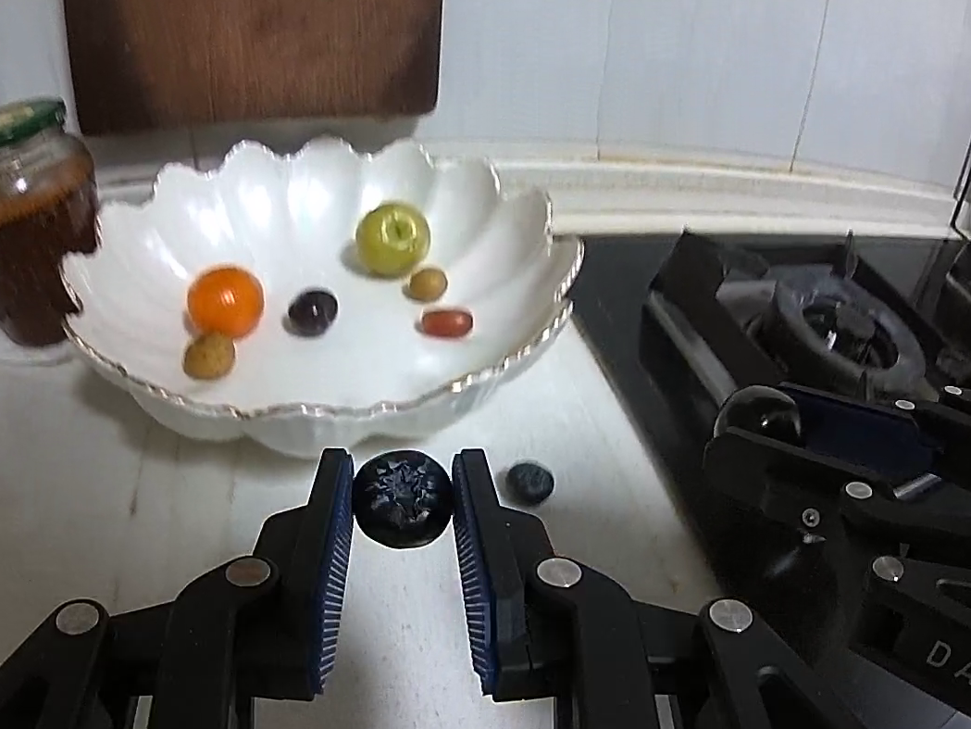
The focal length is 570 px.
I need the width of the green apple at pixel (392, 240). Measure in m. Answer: 0.047 m.
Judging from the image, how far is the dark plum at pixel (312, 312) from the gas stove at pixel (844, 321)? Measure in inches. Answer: 12.7 in.
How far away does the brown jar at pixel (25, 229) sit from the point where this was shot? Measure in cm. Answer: 26.8 cm.
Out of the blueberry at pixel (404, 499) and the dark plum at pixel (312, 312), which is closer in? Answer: The blueberry.
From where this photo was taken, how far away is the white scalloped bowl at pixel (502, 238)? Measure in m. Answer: 0.362 m.
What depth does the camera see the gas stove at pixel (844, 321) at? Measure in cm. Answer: 27.0 cm.
